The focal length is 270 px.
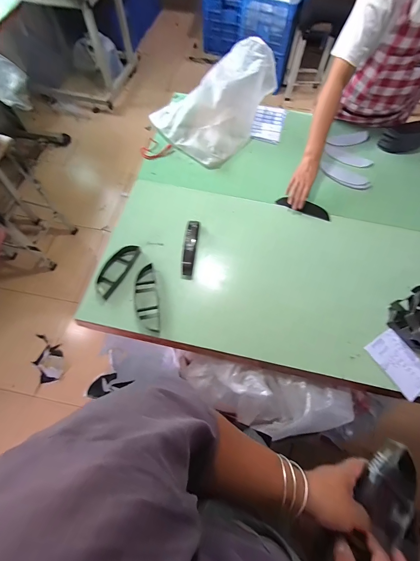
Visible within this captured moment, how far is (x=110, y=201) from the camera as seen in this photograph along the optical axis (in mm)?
1979

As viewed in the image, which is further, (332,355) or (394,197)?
(394,197)

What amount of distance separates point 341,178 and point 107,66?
222.9 cm

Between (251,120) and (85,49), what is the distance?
1.989 metres

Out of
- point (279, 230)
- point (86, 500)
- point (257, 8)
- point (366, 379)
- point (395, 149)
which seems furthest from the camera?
point (257, 8)

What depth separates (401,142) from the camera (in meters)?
1.004

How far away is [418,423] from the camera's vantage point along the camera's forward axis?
1335 mm

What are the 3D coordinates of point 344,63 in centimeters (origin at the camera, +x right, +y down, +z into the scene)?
(38.4, -61.9, 78.4)

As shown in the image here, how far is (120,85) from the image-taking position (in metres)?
2.301

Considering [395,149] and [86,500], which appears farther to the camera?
[395,149]

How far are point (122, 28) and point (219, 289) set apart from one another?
237.1 centimetres

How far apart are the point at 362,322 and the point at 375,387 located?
169mm

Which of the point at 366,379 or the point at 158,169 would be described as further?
the point at 158,169

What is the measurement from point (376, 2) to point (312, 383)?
992 mm

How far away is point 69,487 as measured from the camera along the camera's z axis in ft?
0.411

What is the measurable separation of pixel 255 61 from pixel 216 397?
3.427ft

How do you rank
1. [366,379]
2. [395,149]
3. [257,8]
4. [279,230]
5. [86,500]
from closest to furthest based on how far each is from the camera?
[86,500] → [366,379] → [279,230] → [395,149] → [257,8]

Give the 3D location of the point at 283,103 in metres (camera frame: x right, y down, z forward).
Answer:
(0.608, -1.459, 2.269)

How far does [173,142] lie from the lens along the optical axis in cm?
102.9

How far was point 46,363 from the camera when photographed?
1.398 metres

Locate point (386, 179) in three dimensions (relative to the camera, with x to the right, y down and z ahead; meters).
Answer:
(0.639, -0.365, 0.992)

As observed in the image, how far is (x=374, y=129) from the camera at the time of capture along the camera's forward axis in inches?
41.63

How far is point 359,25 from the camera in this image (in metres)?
0.738
